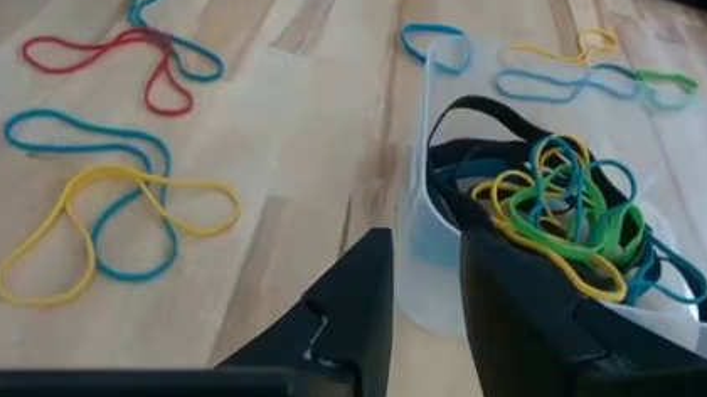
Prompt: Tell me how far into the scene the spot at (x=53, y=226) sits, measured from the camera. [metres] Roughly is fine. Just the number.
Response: 0.26

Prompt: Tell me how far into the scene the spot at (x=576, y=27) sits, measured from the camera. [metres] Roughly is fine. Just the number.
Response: 0.49

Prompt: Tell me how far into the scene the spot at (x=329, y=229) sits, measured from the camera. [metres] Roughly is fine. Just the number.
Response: 0.29

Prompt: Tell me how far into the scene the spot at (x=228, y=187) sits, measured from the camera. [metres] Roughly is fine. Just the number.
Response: 0.29

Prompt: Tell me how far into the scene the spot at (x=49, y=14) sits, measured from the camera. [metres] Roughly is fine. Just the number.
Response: 0.36

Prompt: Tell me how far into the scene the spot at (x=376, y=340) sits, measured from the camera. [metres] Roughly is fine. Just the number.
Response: 0.07

